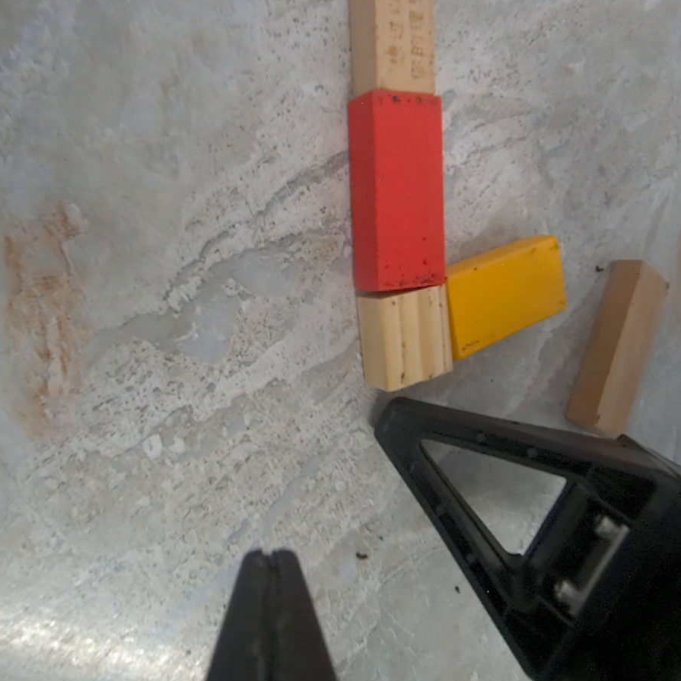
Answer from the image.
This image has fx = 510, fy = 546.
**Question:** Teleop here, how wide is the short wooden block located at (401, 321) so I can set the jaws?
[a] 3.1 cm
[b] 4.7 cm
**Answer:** [a]

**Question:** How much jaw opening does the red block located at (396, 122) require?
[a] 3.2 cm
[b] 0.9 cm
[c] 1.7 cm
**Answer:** [a]

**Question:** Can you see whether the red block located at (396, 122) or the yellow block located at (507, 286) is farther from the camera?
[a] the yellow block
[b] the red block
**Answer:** [a]

